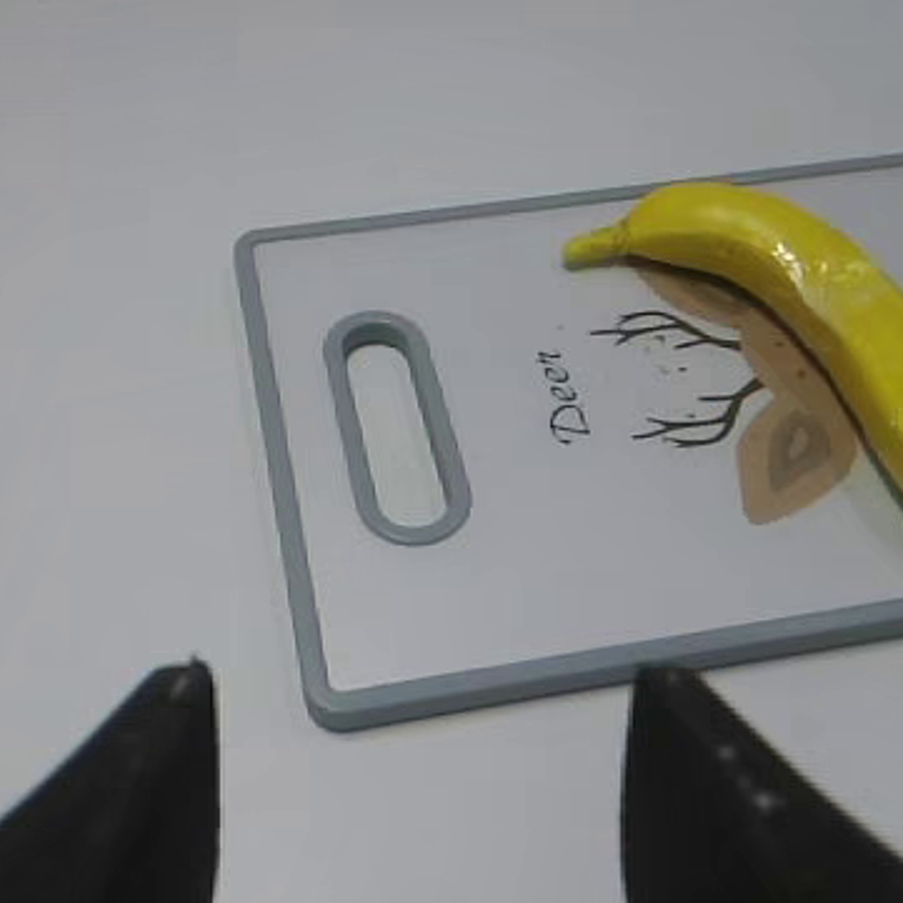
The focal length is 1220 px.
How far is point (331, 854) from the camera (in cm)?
35.5
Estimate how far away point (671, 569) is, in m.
0.41
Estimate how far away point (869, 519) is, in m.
0.42
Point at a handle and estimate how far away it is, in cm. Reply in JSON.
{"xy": [371, 328], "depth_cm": 48.5}
